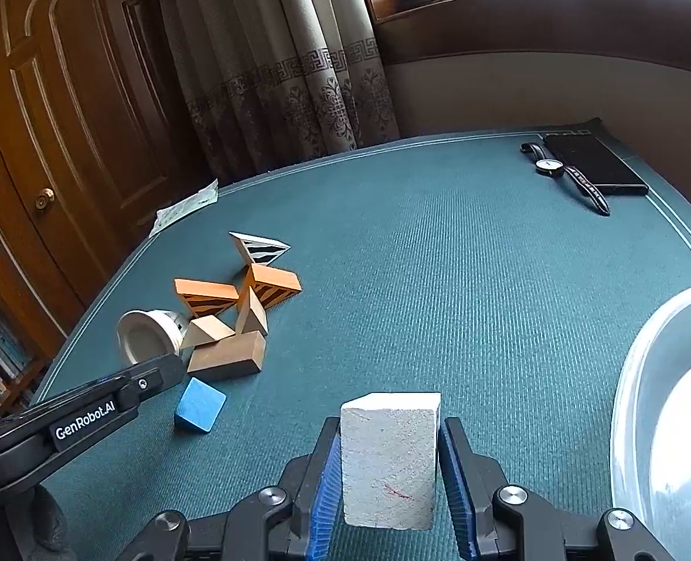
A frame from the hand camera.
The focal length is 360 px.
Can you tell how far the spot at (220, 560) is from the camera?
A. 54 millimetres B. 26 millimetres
A. 54 millimetres
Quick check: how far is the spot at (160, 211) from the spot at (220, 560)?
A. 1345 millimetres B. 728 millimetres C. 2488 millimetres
B. 728 millimetres
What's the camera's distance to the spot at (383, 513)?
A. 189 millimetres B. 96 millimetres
B. 96 millimetres
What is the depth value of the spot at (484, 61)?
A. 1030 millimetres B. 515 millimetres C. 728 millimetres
B. 515 millimetres
